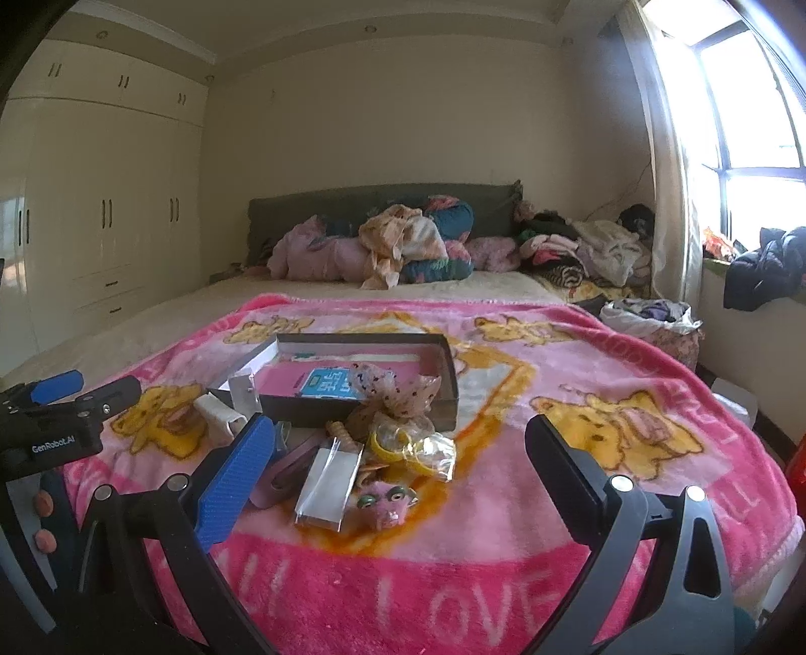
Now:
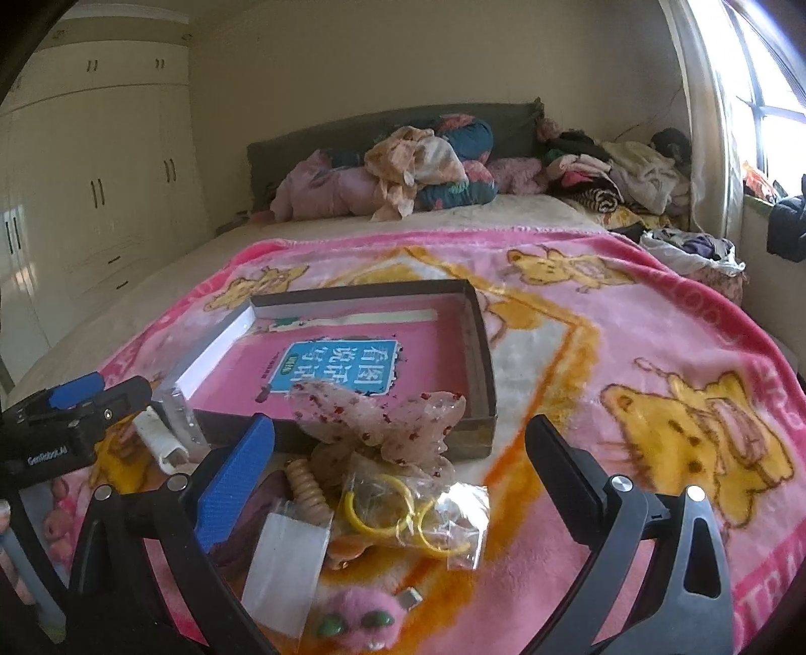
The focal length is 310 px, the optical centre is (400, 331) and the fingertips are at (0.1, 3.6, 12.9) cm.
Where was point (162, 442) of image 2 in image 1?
[226, 414]
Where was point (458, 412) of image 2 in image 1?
[438, 384]
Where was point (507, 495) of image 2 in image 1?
[466, 447]
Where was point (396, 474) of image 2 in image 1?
[401, 425]
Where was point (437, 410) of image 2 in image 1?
[426, 380]
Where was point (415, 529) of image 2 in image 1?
[413, 453]
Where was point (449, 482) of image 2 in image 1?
[430, 433]
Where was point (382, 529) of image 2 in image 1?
[394, 451]
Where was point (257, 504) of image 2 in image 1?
[305, 449]
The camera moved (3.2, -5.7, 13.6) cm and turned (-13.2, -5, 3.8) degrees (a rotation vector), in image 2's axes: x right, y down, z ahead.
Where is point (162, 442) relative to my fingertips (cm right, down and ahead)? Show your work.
Match in image 1: (226, 414)
Lens distortion: too large to triangulate
Depth: about 17.6 cm
Right of the camera: about -18.5 cm
Down from the camera: about 8.6 cm
From the fingertips = (right, down, depth) - fingertips = (-18.5, 8.6, 17.6) - (0.1, 3.6, 12.9) = (-18.6, 5.0, 4.7) cm
Between the fingers? no
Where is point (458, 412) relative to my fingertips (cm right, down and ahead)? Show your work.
Match in image 1: (438, 384)
Lens distortion: small
Without the rotation = (438, 384) rotated by (13.2, 5, -3.8) degrees = (466, 309)
Shift in y = 309 - 412 = -103 px
Pixels from centre = 309 - 331 = -22 px
Depth = (focal length * move down - pixels from centre * move ahead) / shift = (310 * (-5.7) - (-22) * 13.6) / (-103) = (-1767 - (-299.2)) / (-103) = -1467.8 / (-103) = 14.3 cm
Right of the camera: about 2.8 cm
Down from the camera: about 3.9 cm
From the fingertips = (right, down, depth) - fingertips = (2.8, 3.9, 14.3) - (0.1, 3.6, 12.9) = (2.7, 0.3, 1.4) cm
Between the fingers? maybe
